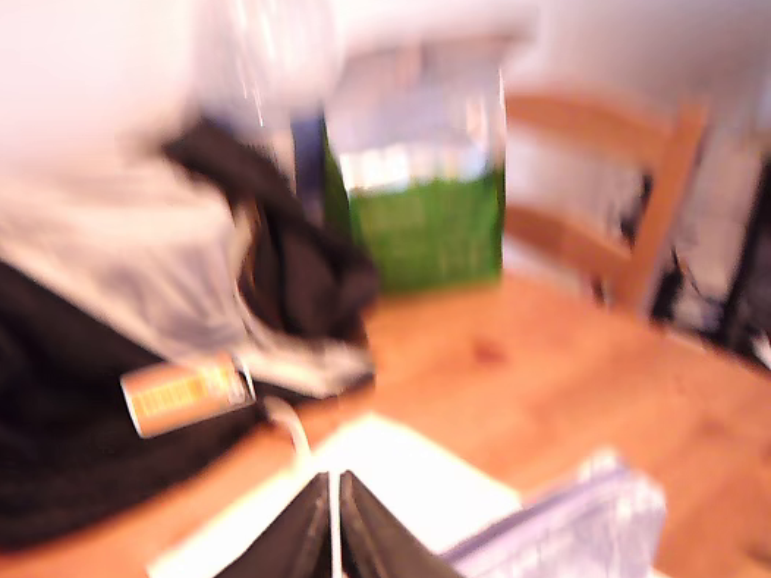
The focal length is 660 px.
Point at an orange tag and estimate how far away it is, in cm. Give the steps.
Position in the image: (170, 396)
Edge pixels: (127, 408), (247, 373)
Apparent size = √((247 − 127)² + (408 − 373)²) = 125 px
Physical size ≈ 10.0 cm
Depth = focal length × physical size ÷ apparent size = 660 × 10.0 ÷ 125 = 52.8 cm
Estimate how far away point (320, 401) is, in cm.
54.6
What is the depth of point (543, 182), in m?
1.14
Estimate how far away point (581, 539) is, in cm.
32.6
